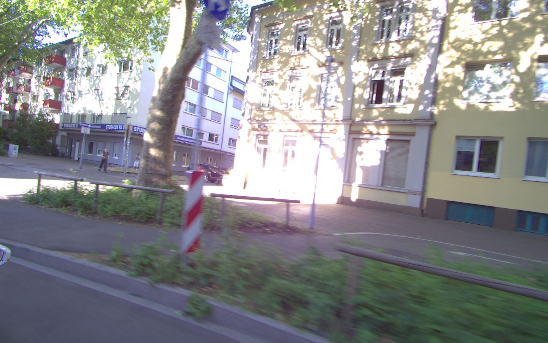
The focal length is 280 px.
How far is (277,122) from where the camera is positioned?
19.0 metres

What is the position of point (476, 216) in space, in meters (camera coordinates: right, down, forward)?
(9.40, 1.68, 13.14)

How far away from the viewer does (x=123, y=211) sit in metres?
6.68

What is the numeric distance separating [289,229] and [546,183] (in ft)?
39.0

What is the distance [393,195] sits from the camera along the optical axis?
49.2ft

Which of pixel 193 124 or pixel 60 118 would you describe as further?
pixel 60 118

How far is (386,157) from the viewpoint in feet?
50.8

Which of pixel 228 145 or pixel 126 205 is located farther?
pixel 228 145

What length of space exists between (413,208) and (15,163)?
85.9 feet

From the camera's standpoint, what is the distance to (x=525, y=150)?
1217cm

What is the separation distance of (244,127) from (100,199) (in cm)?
1421

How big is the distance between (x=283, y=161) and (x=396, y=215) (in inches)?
320

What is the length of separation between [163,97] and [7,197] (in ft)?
17.0

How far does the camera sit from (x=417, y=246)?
7.29 metres

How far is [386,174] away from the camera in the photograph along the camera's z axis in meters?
15.5

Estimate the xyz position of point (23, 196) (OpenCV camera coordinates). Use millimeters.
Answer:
(-7307, 483, 8167)

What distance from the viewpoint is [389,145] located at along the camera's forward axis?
50.5 feet

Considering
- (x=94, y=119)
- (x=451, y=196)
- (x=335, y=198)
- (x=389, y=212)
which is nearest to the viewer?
(x=451, y=196)

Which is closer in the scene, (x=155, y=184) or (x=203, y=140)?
(x=155, y=184)

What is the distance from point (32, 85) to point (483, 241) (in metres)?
57.9

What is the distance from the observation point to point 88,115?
110 feet

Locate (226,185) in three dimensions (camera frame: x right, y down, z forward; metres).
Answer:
(-3.66, 0.43, 20.98)

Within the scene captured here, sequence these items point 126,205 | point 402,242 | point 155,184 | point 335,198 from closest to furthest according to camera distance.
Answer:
point 126,205 → point 402,242 → point 155,184 → point 335,198
